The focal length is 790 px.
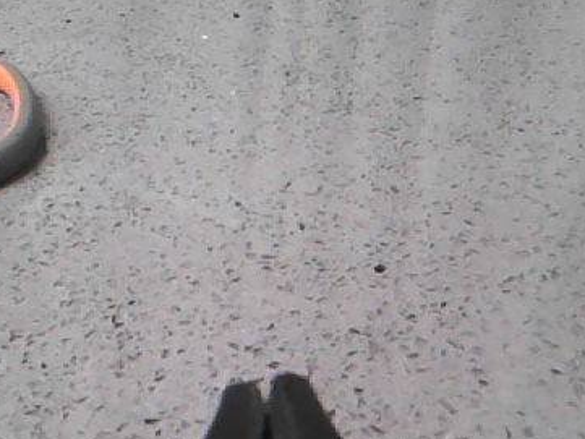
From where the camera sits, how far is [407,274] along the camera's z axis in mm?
208

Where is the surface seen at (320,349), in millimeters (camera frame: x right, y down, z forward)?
(6, 31, 187)

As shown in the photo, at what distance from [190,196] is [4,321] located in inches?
2.64

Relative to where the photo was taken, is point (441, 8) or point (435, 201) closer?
point (435, 201)

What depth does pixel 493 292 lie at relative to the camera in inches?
7.99

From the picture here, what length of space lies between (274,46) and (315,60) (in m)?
0.020

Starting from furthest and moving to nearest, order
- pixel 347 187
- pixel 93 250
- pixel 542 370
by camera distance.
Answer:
1. pixel 347 187
2. pixel 93 250
3. pixel 542 370

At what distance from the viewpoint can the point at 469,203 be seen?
0.234 metres

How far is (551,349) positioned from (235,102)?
0.476 feet

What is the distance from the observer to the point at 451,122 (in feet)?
0.892

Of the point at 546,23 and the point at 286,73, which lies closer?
the point at 286,73

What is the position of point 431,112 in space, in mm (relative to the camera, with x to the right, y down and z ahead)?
(49, -37, 278)

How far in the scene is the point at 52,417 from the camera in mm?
170

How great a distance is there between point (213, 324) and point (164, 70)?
14.2 centimetres

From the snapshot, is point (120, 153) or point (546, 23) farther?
point (546, 23)

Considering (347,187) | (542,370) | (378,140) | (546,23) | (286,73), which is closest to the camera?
(542,370)

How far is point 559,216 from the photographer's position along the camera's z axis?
0.229 meters

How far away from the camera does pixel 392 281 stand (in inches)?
8.13

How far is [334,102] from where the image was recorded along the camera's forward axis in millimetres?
284

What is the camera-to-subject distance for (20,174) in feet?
0.809

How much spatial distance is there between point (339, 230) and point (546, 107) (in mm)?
103

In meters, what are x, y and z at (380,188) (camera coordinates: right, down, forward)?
(0.026, -0.009, 0.241)

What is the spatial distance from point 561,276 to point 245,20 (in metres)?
0.190
